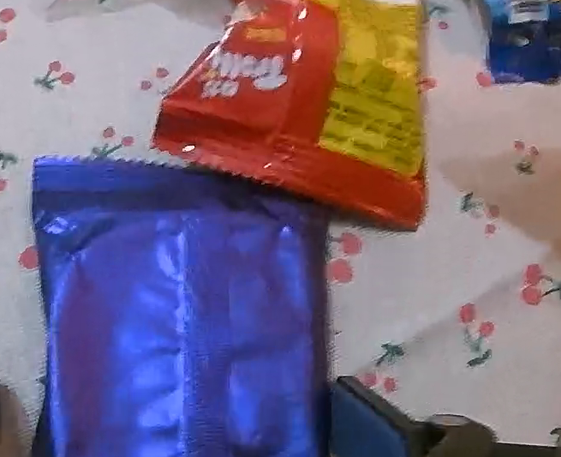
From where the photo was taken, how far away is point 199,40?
0.194 metres

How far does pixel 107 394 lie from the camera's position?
133mm

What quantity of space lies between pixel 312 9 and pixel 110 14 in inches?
2.63

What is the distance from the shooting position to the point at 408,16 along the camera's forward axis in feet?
0.611

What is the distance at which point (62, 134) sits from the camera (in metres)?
0.175

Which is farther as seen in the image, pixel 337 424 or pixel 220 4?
pixel 220 4

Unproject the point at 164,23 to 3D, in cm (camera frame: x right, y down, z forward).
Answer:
(-3.5, -6.5, 19.4)

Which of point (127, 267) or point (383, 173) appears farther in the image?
point (383, 173)

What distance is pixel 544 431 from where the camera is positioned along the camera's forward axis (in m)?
0.168

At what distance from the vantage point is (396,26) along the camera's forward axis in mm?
183

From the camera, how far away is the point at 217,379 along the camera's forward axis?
0.139m

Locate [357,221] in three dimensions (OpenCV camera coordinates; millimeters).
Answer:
(22, -2, 180)

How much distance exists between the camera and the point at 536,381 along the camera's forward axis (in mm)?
173

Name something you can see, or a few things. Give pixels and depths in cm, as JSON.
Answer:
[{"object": "shiny blue foil packet", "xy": [180, 374], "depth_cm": 13.8}]

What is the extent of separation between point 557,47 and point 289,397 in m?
0.156

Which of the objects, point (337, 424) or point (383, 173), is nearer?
point (337, 424)

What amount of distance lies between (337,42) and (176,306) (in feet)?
0.276

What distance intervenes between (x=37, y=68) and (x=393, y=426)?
5.67 inches
